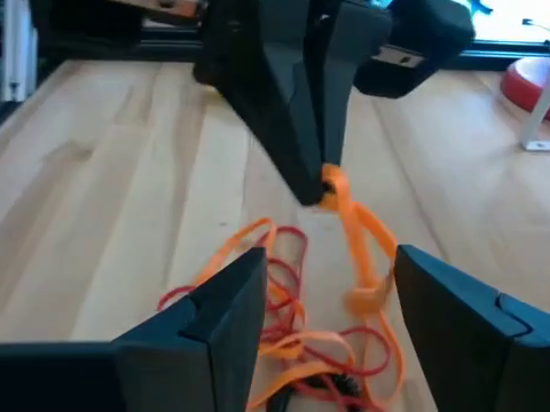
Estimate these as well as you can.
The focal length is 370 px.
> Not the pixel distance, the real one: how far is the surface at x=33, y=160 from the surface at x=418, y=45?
31.2 cm
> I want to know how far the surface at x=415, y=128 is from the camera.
37.6 cm
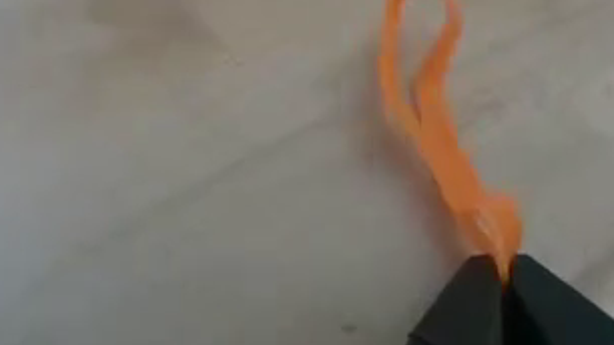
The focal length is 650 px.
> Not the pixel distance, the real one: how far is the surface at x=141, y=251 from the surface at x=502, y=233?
6.3 cm
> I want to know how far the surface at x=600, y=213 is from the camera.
11.5 cm
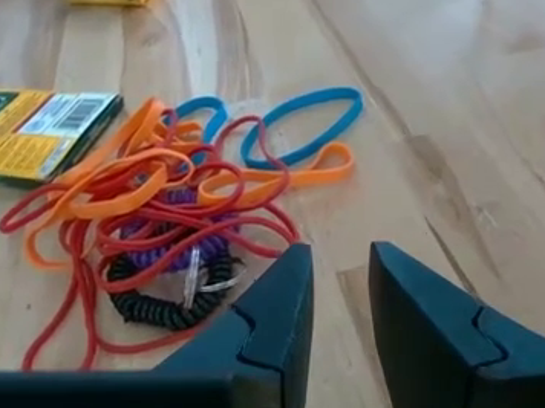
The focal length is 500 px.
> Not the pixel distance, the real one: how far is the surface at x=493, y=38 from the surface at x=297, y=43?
12.0 cm
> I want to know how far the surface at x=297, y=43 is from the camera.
31.6 cm
